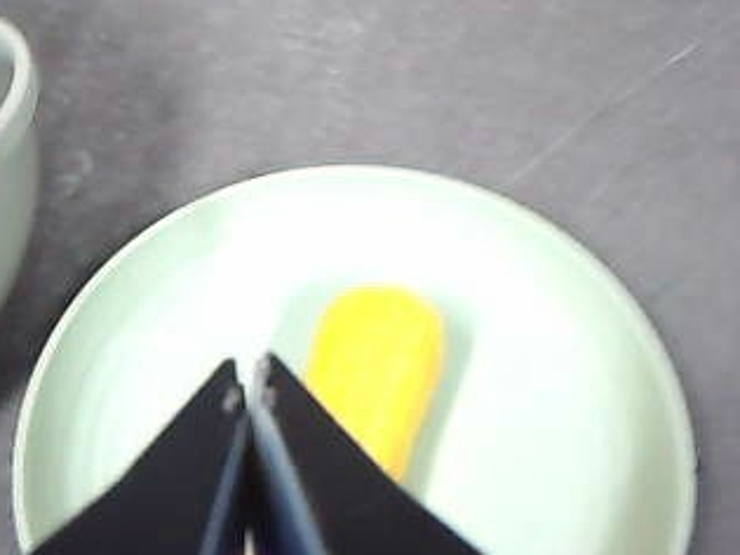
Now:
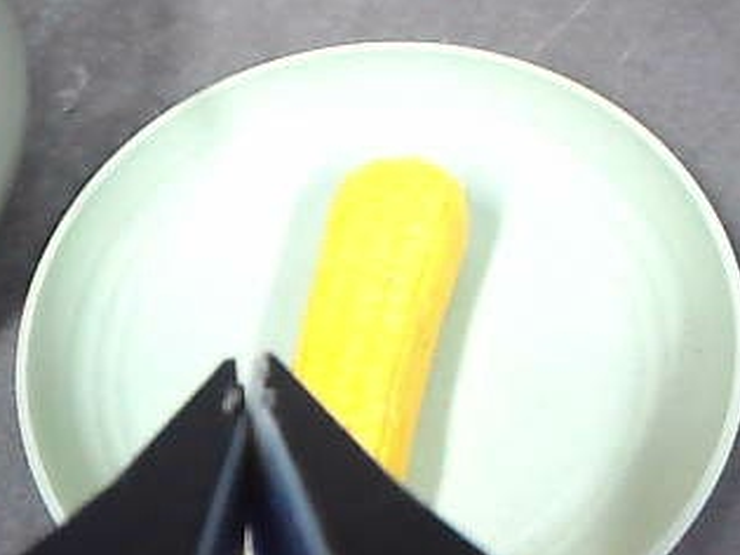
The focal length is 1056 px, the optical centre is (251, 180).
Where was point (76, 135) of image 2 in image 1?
[77, 222]
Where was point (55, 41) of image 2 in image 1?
[61, 124]
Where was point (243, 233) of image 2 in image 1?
[232, 336]
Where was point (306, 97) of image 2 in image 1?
[300, 210]
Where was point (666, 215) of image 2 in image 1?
[624, 360]
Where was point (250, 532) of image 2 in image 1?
on the gripper
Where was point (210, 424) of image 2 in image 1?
on the gripper
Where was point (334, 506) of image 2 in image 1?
on the gripper
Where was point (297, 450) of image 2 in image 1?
on the gripper
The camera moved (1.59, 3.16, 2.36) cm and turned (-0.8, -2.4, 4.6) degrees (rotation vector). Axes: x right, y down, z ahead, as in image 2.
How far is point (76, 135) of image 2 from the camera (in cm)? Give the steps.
In image 1: (77, 222)
Lens distortion: small
Corrected for the turn = (77, 222) rotated by (0.8, 2.4, -4.6) degrees = (125, 219)
Parallax in y = 219 - 135 = 84 px
Pixels from centre = 219 - 180 = 39 px
Depth = (focal length × move down - pixels from centre × move ahead) / parallax = (1056 × 3.16 - 39 × 2.36) / 84 = (3336.96 - 92.04) / 84 = 3244.92 / 84 = 38.6 cm
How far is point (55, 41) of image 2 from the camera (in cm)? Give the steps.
In image 1: (61, 124)
Lens distortion: small
Corrected for the turn = (61, 124) rotated by (0.8, 2.4, -4.6) degrees = (102, 123)
Parallax in y = 123 - 41 = 82 px
Pixels from centre = 123 - 180 = -57 px
Depth = (focal length × move down - pixels from centre × move ahead) / parallax = (1056 × 3.16 - (-57) × 2.36) / 82 = (3336.96 - (-134.52)) / 82 = 3471.48 / 82 = 42.3 cm
